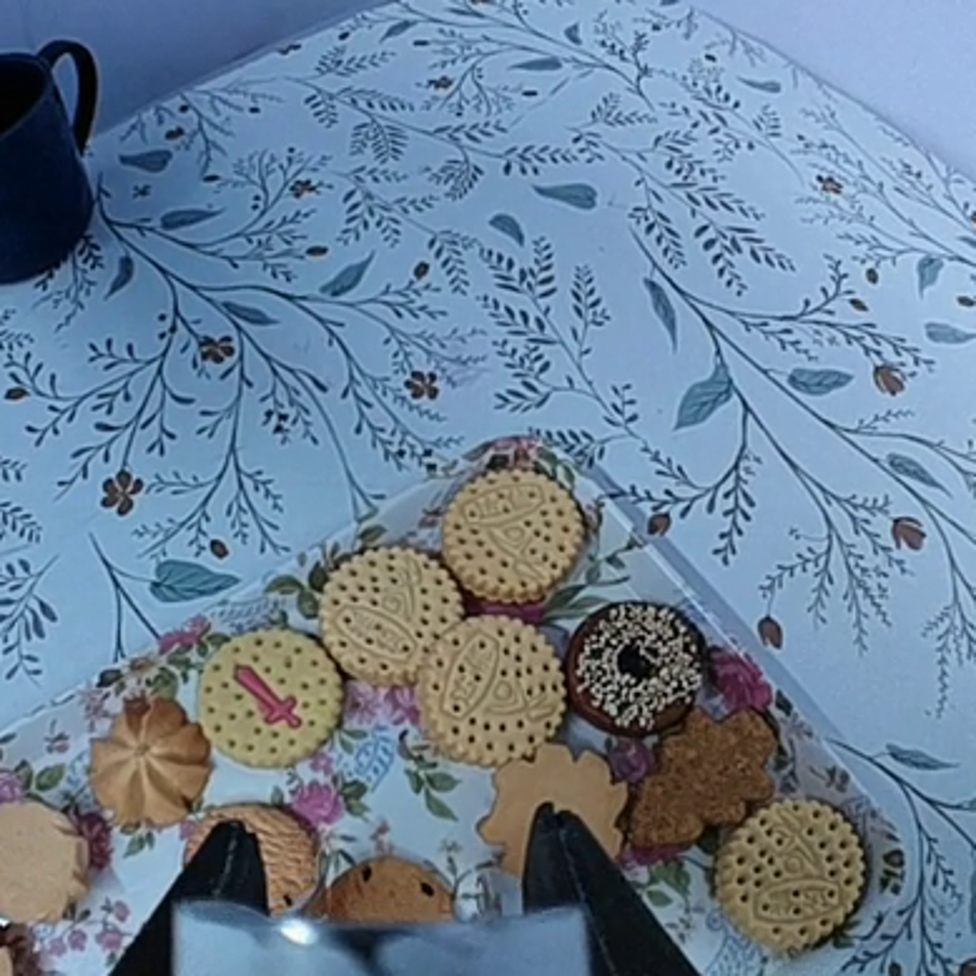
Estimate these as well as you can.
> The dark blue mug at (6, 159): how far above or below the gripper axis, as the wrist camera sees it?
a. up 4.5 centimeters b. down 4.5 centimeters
a
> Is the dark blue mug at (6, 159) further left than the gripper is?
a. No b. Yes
b
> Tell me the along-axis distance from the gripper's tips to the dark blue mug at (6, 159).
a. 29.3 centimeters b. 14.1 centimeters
a
